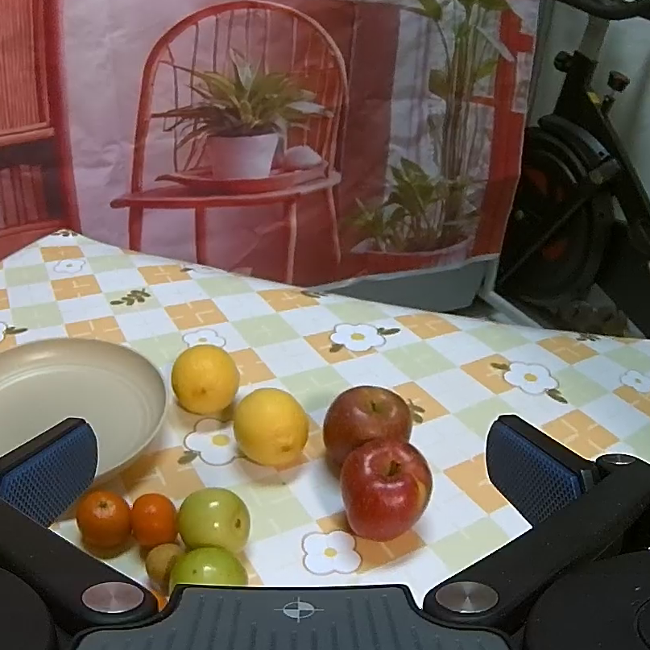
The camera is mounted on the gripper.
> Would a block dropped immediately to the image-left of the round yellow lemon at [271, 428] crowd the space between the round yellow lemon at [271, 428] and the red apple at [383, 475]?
no
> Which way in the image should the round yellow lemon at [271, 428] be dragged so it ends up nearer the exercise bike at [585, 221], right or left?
right
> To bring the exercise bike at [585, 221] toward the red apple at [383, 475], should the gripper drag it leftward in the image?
yes
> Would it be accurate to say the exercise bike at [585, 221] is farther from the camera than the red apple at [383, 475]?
yes
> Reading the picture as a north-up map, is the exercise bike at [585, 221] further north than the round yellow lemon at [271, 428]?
yes
